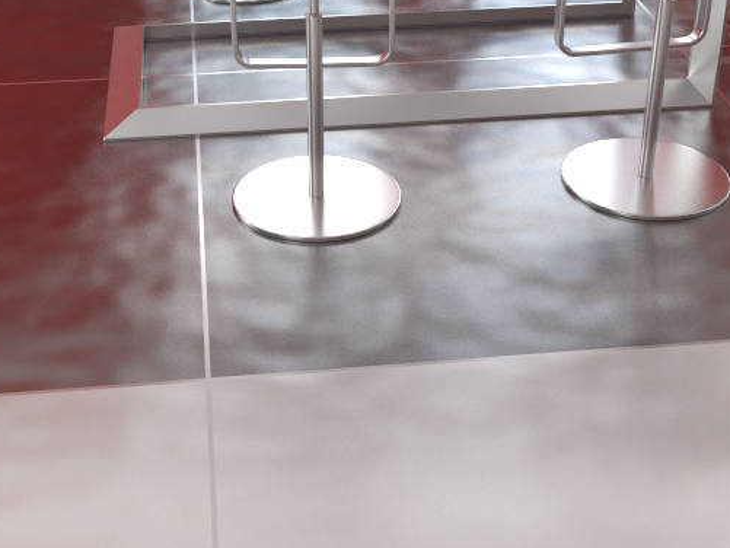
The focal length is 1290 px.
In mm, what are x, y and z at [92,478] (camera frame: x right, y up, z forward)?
(-487, -364, 2334)

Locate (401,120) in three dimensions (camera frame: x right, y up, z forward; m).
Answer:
(0.10, 0.42, 3.53)

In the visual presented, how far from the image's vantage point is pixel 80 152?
3.39 meters

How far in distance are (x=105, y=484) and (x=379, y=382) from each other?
57 centimetres

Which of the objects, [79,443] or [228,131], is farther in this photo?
[228,131]

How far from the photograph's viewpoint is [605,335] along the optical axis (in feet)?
8.89

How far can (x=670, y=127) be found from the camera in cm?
353

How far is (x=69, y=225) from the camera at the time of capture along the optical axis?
3073mm

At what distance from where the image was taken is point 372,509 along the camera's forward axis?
2276 millimetres

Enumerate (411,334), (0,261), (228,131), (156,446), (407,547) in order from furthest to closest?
(228,131)
(0,261)
(411,334)
(156,446)
(407,547)

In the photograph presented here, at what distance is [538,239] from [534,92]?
73 cm

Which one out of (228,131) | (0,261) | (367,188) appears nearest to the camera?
(0,261)

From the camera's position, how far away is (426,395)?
2.54 meters

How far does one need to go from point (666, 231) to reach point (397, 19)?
1403 mm

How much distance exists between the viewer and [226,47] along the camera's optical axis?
3.99 m

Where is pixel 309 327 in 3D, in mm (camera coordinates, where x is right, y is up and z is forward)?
(-117, -110, 2729)

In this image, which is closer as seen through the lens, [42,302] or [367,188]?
[42,302]

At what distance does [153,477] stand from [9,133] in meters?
1.49

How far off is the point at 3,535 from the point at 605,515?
103 cm

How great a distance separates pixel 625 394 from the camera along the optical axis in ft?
8.36

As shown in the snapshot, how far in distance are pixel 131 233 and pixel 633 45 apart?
4.39 ft

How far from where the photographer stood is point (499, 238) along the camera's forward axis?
3.03 meters

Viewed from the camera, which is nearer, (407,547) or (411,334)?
(407,547)
